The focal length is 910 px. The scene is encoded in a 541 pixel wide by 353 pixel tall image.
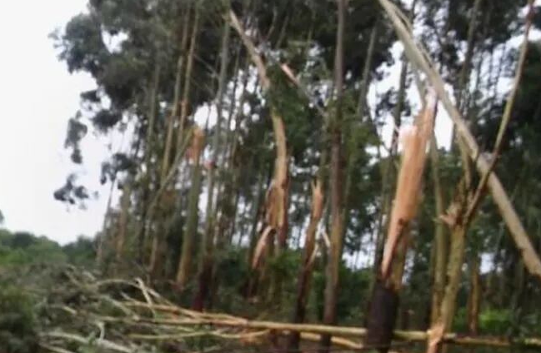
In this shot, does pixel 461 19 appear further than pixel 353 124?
Yes

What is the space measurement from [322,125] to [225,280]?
6.29 metres

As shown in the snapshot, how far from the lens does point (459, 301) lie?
89.0ft

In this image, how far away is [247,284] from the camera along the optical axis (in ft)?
55.7

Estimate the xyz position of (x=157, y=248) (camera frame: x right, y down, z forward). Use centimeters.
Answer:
(-249, 159, 1994)

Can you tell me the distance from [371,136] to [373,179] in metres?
7.49

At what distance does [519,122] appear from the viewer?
19.5 m

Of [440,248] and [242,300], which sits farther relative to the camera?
[242,300]

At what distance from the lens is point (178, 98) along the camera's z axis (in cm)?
2118

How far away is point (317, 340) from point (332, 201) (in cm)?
211

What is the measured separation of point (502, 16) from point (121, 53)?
1114 centimetres

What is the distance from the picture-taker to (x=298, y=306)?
1114 cm

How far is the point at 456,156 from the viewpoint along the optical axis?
10905mm

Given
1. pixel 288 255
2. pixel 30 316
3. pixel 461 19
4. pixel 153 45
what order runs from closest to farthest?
1. pixel 30 316
2. pixel 288 255
3. pixel 461 19
4. pixel 153 45

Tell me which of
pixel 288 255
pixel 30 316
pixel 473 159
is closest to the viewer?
pixel 473 159

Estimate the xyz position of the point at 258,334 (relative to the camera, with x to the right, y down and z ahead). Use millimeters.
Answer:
(-134, 1831, 10538)

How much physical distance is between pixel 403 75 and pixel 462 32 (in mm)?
1378

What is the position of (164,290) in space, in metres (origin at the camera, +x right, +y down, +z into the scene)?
(-2.01, 2.16, 17.20)

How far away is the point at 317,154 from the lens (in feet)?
65.3

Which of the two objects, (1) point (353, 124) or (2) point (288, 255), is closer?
(1) point (353, 124)

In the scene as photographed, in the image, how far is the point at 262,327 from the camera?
10.1 metres

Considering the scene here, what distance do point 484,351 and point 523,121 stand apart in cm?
781

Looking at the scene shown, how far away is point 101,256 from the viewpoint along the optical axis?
20786 millimetres
